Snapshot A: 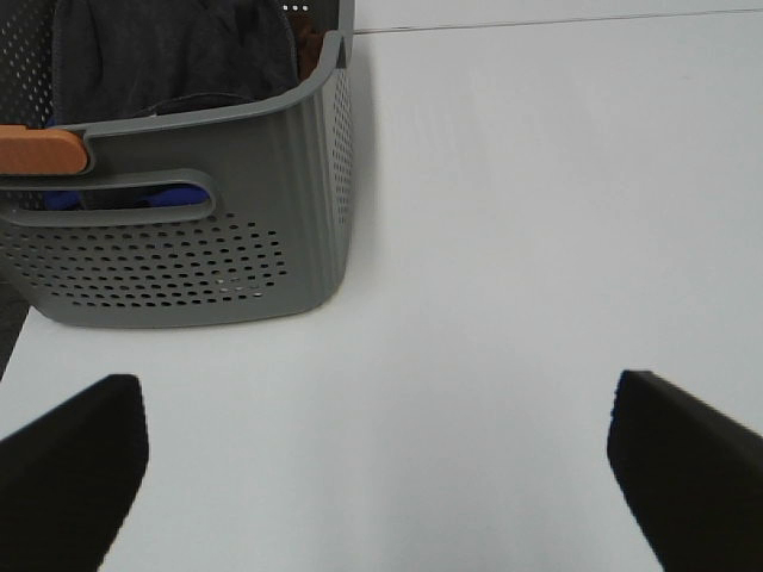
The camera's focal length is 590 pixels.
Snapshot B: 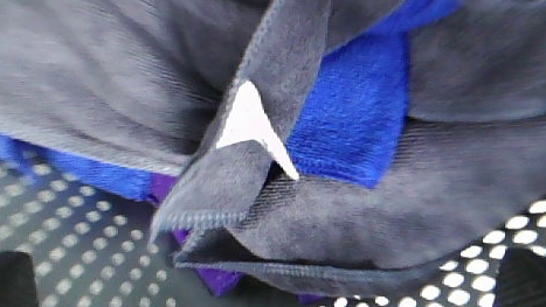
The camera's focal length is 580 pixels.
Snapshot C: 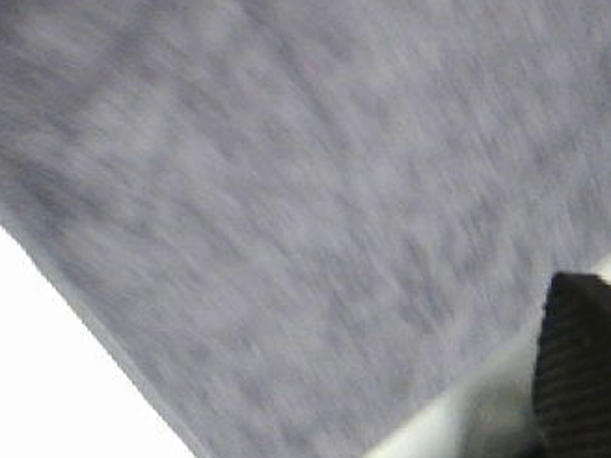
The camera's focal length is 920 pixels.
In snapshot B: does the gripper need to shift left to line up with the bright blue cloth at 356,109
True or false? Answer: False.
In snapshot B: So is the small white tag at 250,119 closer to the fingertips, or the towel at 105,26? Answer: The small white tag is nearer.
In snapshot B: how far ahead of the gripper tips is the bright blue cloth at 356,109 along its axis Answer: Roughly 100 mm ahead of the tips.
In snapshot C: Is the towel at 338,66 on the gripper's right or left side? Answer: That's right.
